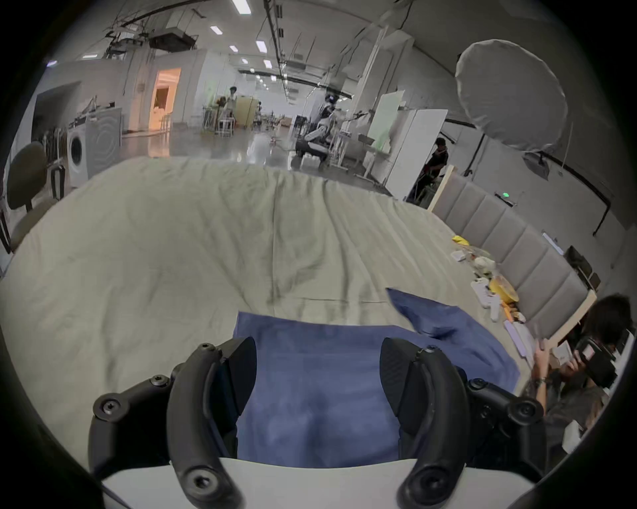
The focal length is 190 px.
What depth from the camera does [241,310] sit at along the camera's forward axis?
22.6cm

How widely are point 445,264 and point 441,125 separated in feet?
8.536

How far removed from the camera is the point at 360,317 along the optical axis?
0.281m

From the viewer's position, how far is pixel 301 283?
0.977ft

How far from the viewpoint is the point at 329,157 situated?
3.963m

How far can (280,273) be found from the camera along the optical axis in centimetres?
30.0

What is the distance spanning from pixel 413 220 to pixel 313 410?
34.68 inches

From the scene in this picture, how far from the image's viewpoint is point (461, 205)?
914 mm

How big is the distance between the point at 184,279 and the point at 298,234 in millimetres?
244

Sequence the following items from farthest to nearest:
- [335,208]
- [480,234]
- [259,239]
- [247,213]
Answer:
1. [480,234]
2. [335,208]
3. [247,213]
4. [259,239]

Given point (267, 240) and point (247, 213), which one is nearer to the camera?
point (267, 240)

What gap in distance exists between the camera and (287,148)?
395.8cm

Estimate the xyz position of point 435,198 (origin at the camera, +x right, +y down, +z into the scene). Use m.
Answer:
(0.819, -0.398, 1.132)

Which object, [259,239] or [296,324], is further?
[259,239]

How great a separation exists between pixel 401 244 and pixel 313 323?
424mm

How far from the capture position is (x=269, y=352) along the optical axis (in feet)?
0.633

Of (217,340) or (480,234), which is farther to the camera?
(480,234)

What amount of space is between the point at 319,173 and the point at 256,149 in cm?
146.9

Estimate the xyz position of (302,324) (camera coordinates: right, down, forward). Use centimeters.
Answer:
(-2.1, 9.0, 23.4)

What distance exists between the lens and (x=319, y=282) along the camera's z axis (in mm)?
312

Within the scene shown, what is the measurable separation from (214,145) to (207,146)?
21.8 centimetres

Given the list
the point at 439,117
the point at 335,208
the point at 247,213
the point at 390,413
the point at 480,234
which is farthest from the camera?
the point at 439,117

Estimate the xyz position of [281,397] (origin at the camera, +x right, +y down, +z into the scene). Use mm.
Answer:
(-39, 147, 157)
